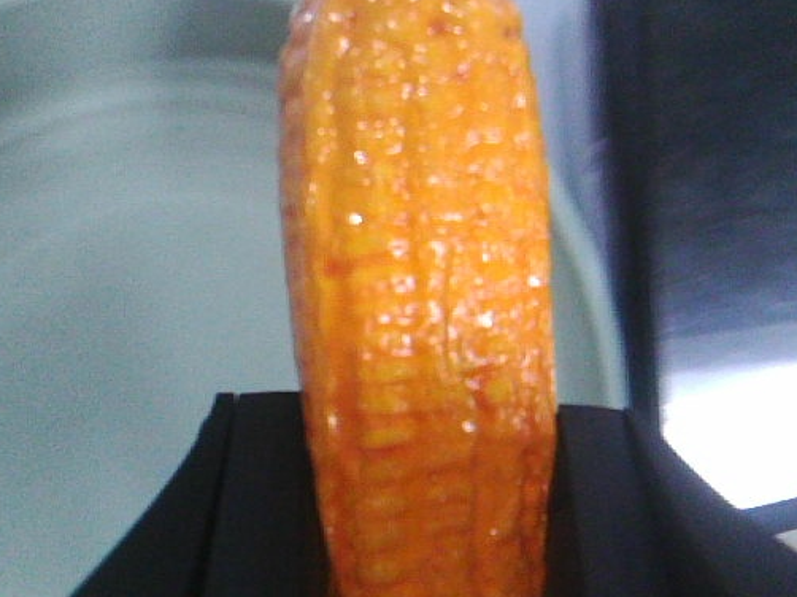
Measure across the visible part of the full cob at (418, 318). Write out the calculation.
Real span ≈ 3.3 cm
Edge pixels: (293, 322), (552, 314)
Span in pixels = √((552 − 293)² + (322 − 314)²) = 259 px
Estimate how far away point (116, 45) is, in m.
0.164
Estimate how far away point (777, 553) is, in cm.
7.9
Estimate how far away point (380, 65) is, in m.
0.091
